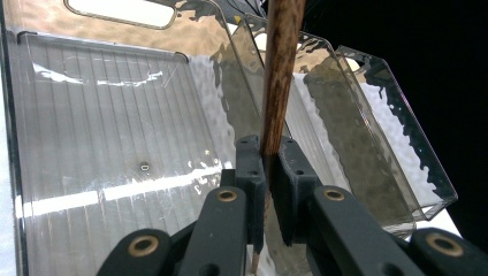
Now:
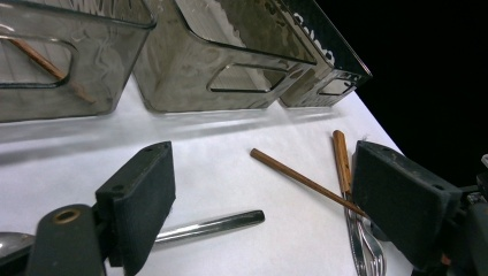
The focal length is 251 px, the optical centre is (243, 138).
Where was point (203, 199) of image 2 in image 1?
out of view
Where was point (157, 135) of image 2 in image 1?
out of view
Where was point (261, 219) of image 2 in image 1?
out of view
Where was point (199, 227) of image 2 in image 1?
out of view
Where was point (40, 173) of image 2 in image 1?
out of view
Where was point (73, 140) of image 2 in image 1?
out of view
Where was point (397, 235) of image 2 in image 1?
on the gripper
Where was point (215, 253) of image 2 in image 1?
out of view
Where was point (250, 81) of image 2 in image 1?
hidden
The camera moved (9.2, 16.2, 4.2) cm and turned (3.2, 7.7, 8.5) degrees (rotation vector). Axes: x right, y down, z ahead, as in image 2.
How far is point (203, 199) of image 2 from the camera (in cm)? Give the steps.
In image 1: out of view, so can't triangulate
Estimated depth ≈ 18.0 cm
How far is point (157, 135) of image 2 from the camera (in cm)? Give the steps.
In image 1: out of view, so can't triangulate
Estimated depth ≈ 18.6 cm
